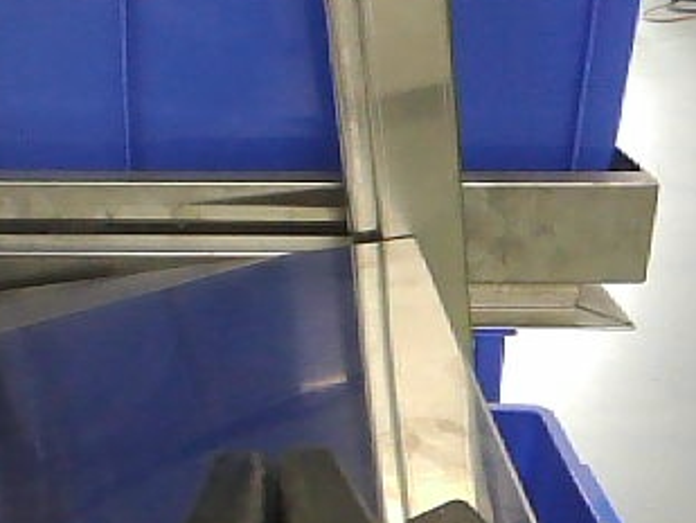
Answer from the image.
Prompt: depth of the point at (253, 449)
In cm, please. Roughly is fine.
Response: 44

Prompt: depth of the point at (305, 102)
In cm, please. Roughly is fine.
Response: 70

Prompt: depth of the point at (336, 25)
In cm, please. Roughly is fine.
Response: 60

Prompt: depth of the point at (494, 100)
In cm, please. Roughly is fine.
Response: 73

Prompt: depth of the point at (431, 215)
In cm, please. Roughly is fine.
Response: 64

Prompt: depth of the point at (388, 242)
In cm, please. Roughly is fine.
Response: 63

